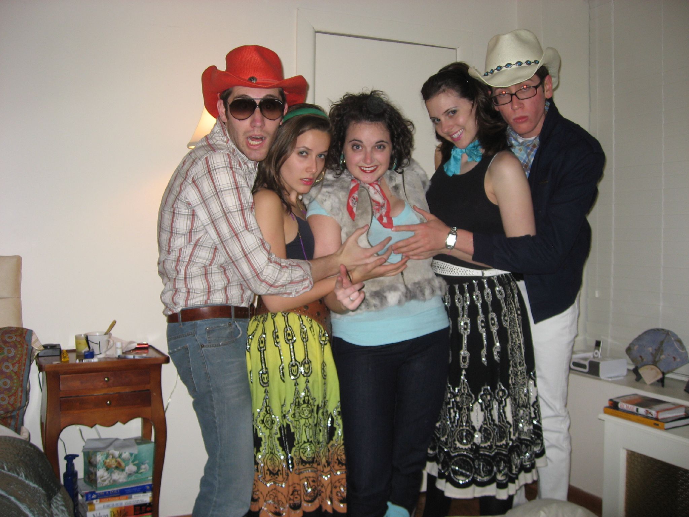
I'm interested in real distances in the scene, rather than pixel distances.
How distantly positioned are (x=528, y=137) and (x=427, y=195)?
1.52ft

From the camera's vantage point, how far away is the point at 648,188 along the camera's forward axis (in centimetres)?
262

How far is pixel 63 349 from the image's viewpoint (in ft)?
7.82

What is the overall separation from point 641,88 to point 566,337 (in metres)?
1.59

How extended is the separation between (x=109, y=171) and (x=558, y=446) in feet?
7.73

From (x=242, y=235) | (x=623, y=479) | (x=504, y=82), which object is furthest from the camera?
(x=623, y=479)

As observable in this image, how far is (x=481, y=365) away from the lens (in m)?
1.68

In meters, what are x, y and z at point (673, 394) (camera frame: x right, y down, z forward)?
(1.51, 0.63, 2.29)

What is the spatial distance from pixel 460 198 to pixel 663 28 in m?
1.69

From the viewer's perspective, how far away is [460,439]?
167cm

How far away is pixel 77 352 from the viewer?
2193 mm

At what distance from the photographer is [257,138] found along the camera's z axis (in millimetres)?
1729

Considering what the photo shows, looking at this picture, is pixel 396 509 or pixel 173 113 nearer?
pixel 396 509

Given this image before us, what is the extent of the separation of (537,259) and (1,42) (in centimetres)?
253

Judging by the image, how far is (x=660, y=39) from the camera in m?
2.54

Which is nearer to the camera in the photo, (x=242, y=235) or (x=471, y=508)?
(x=242, y=235)

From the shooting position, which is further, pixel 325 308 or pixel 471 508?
pixel 471 508

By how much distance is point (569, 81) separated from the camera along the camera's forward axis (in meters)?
2.99

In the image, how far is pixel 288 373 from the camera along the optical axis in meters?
1.55

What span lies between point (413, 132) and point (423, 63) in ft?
1.40

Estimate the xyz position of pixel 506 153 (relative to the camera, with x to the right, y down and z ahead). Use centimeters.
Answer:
(56, -36, 171)

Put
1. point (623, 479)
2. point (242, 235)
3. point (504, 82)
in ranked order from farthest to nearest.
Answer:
point (623, 479) → point (504, 82) → point (242, 235)

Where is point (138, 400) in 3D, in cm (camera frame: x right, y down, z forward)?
(-90, 62, 218)
